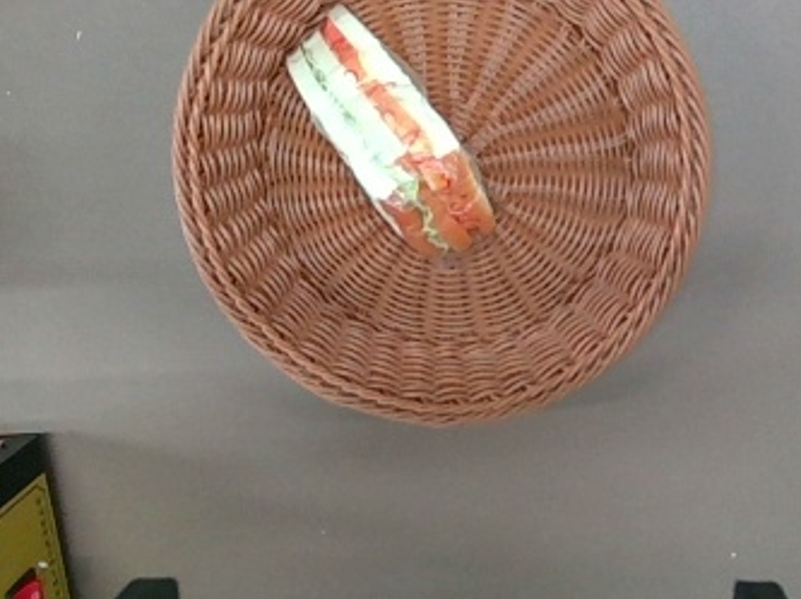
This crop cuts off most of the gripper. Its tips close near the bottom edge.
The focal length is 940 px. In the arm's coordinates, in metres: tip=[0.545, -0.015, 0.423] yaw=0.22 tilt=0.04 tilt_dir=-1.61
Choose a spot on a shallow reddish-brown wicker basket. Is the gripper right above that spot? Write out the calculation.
Shallow reddish-brown wicker basket: at (556, 66)
Where the gripper would land: (516, 245)
Error right in the image ≈ 0.026 m
Error up in the image ≈ 0.105 m
Image right, in the arm's axes = (cos(yaw), sin(yaw)) = (cos(0.22), sin(0.22)) = (0.976, 0.218)
Image up, in the arm's axes = (-sin(yaw), cos(yaw)) = (-0.218, 0.976)
Move = error right × image right + error up × image up = 0.026 × (0.976, 0.218) + 0.105 × (-0.218, 0.976) = (0.002, 0.108) m
Target = tip + move = (0.545, -0.015) + (0.002, 0.108) = (0.547, 0.093) m
Length of the move = √(0.002² + 0.108²) = 0.108 m
Lined up (within 0.02 m)? 0.108 ≥ 0.02, so no
